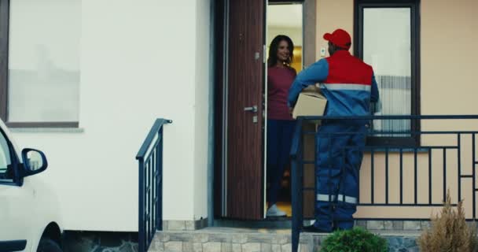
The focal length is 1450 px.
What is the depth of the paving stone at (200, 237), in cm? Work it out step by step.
Edge pixels: (192, 239), (209, 239)
Actual size: about 14.3 cm
Apparent size = 209 - 192 = 17 px
Depth = focal length * actual size / apparent size = 1450 * 14.3 / 17 = 1219.7 cm
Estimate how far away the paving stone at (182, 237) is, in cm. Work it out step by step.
Edge pixels: (164, 235), (197, 234)
Actual size: about 28.8 cm
Apparent size = sqrt((197 - 164)^2 + (235 - 234)^2) = 33 px
Depth = focal length * actual size / apparent size = 1450 * 28.8 / 33 = 1265.5 cm
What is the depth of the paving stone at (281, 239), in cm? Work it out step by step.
Edge pixels: (271, 240), (290, 240)
Actual size: about 16.6 cm
Apparent size = 290 - 271 = 19 px
Depth = focal length * actual size / apparent size = 1450 * 16.6 / 19 = 1266.8 cm
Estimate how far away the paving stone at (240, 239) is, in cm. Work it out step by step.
Edge pixels: (232, 240), (247, 241)
Actual size: about 13.4 cm
Apparent size = sqrt((247 - 232)^2 + (241 - 240)^2) = 15 px
Depth = focal length * actual size / apparent size = 1450 * 13.4 / 15 = 1295.3 cm
